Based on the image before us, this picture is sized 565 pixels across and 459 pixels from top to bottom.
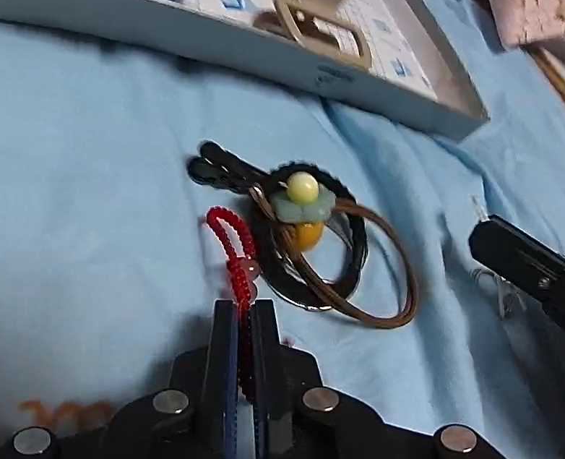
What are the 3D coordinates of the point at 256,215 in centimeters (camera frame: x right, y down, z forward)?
(-0.9, -0.5, 15.9)

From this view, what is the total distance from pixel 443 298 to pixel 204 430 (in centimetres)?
12.8

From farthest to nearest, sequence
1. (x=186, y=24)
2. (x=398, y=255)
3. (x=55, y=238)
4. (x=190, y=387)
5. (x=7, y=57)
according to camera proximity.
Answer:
(x=398, y=255) → (x=186, y=24) → (x=7, y=57) → (x=55, y=238) → (x=190, y=387)

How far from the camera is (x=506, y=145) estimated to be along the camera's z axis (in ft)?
1.05

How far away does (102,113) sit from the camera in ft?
0.48

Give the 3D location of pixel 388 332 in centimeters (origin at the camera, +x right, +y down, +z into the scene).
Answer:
(3.9, 3.8, 15.7)

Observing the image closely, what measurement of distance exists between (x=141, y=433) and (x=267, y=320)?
0.05 metres

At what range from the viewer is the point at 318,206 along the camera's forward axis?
0.15m

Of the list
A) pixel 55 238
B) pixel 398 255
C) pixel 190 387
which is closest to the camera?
pixel 190 387

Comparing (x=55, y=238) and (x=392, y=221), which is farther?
(x=392, y=221)

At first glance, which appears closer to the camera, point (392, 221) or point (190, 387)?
point (190, 387)

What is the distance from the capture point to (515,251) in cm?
16.3

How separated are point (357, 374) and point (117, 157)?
0.351 feet

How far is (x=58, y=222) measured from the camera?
0.11 meters

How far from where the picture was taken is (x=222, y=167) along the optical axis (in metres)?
0.16

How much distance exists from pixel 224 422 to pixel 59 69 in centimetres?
13.8

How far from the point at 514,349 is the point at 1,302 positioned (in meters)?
0.20

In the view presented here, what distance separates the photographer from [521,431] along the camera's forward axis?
0.15 metres

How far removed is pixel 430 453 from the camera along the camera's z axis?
6.9 cm

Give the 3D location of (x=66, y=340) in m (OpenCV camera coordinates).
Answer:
(-0.051, 0.028, 0.096)

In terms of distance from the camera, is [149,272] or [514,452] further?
[514,452]

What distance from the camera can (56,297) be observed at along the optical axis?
10.1 cm
